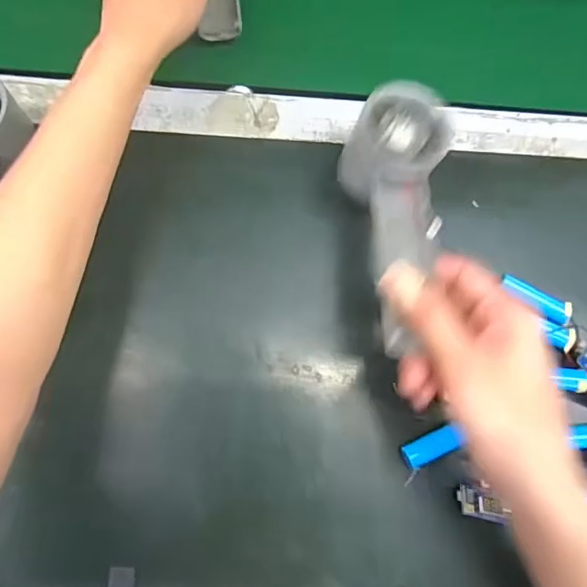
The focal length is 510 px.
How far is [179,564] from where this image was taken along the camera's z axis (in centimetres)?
33.1

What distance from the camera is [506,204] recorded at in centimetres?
42.1

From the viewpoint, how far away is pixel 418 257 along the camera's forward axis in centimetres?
29.4

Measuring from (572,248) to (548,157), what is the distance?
76 millimetres

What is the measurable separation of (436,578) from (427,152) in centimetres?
26.0

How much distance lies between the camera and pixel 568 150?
0.398 meters

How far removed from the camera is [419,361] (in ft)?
0.920

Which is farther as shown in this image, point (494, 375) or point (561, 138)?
point (561, 138)

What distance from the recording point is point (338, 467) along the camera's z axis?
13.87 inches

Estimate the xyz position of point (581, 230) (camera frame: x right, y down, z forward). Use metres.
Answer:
(0.228, -0.053, 0.407)

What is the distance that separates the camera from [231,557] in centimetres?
33.8

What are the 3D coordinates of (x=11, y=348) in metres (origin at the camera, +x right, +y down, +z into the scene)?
(-0.134, 0.025, 0.243)

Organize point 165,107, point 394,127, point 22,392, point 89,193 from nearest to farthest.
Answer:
1. point 22,392
2. point 89,193
3. point 394,127
4. point 165,107

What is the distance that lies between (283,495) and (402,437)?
0.087m

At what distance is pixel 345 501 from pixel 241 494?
2.66 inches

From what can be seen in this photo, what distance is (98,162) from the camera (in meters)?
0.279

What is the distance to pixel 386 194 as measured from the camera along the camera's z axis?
0.303 m

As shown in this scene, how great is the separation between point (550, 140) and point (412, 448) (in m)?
0.262

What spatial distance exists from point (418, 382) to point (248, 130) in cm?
22.2

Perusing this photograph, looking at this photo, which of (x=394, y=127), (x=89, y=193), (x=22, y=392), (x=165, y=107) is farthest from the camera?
(x=165, y=107)

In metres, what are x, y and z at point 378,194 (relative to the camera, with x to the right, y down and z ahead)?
(0.051, -0.061, 0.304)

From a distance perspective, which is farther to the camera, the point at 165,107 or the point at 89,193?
the point at 165,107
